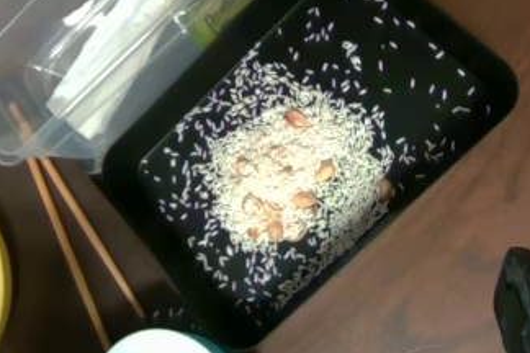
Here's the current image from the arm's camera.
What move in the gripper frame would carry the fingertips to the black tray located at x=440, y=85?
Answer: Right: 0.152 m, down: 0.079 m, forward: 0.281 m.
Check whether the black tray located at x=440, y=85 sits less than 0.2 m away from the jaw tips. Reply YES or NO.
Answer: NO.
